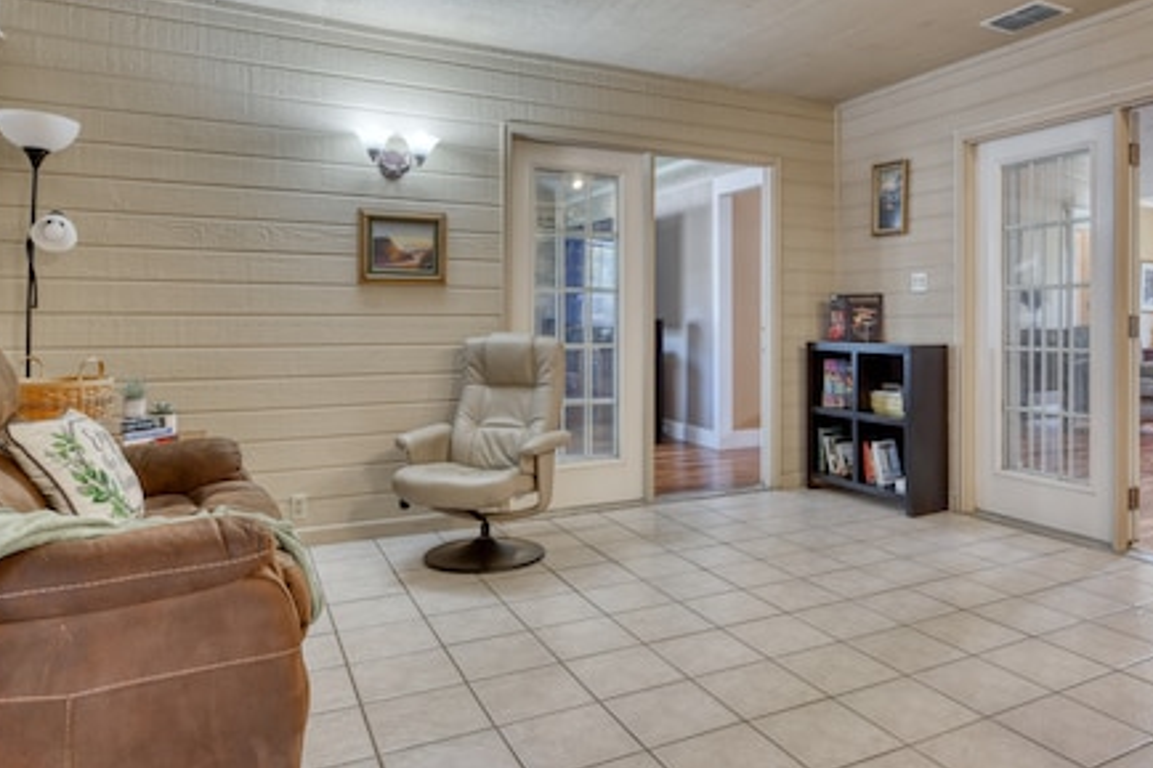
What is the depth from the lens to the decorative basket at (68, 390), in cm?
285.2
